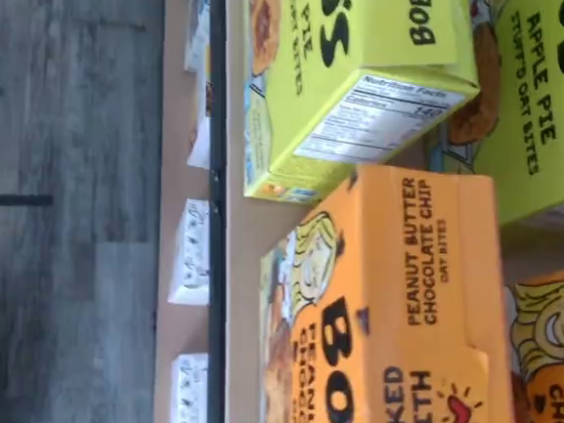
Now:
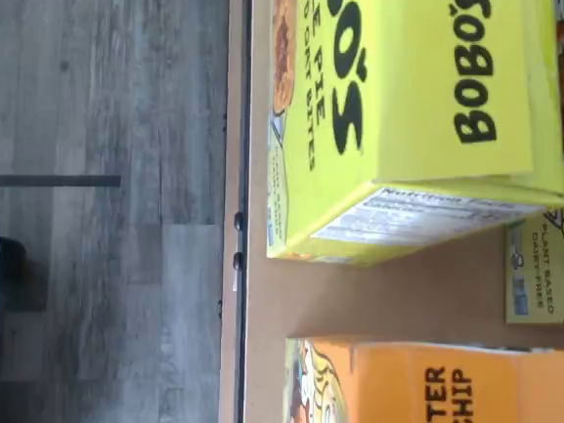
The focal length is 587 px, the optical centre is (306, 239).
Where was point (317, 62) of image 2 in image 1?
[304, 15]
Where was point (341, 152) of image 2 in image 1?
[329, 65]
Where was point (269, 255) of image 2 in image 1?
[246, 194]
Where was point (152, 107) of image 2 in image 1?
[87, 131]
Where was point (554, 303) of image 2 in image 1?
hidden
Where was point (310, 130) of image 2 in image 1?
[297, 67]
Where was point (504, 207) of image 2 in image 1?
[440, 97]
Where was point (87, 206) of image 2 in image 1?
[19, 225]
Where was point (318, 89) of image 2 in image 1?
[305, 33]
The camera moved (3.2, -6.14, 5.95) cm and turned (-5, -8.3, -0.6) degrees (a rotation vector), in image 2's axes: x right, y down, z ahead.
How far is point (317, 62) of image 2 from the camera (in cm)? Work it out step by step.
Match in image 1: (304, 15)
Lens distortion: small
With the camera's turn undone = (304, 15) rotated by (5, 8.3, 0.6) degrees = (394, -48)
Disparity in y = -48 - 62 = -110 px
Pixels from centre = -48 - 239 = -287 px
Depth = (focal length * move down - pixels from centre * move ahead) / disparity = (587 * (-6.14) - (-287) * 5.95) / (-110) = (-3604.18 - (-1707.65)) / (-110) = -1896.53 / (-110) = 17.2 cm
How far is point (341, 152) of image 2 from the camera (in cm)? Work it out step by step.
Match in image 1: (329, 65)
Lens distortion: small
With the camera's turn undone = (329, 65) rotated by (5, 8.3, 0.6) degrees = (420, 5)
Disparity in y = 5 - 152 = -147 px
Pixels from centre = 5 - 239 = -234 px
Depth = (focal length * move down - pixels from centre * move ahead) / disparity = (587 * (-6.14) - (-234) * 5.95) / (-147) = (-3604.18 - (-1392.3)) / (-147) = -2211.88 / (-147) = 15.0 cm
